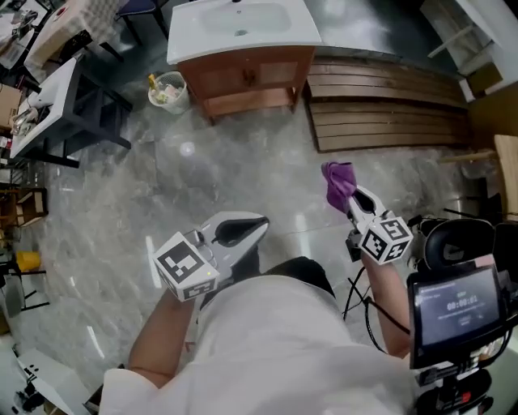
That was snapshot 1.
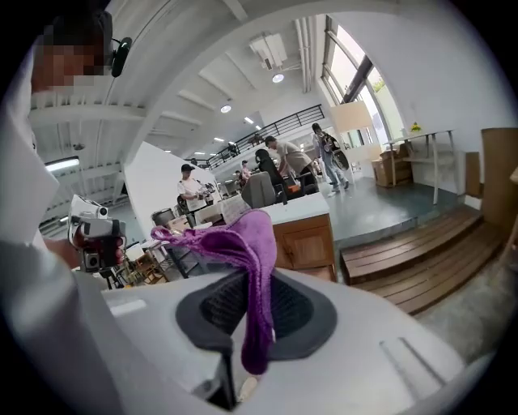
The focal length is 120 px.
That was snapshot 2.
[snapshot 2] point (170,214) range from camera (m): 3.0
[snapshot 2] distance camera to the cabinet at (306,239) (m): 0.7
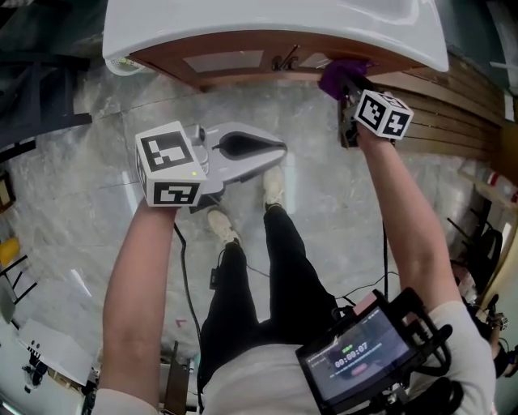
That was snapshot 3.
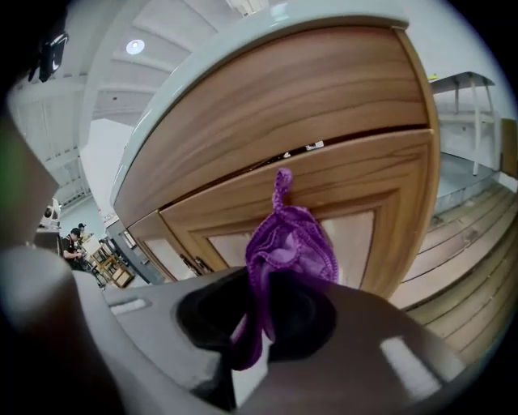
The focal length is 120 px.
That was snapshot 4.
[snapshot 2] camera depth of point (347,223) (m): 1.3
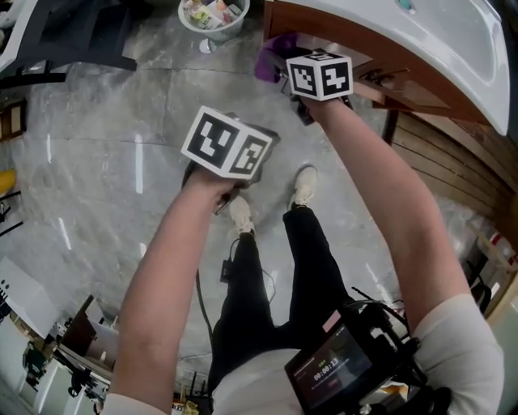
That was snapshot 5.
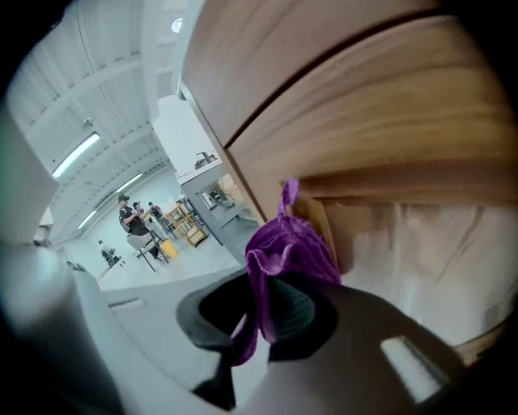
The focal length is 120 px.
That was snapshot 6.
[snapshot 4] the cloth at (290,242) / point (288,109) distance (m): 0.1
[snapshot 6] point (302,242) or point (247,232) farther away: point (247,232)
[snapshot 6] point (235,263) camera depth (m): 1.0
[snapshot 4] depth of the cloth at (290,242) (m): 0.1
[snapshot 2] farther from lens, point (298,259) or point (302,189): point (302,189)
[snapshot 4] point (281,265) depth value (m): 0.1
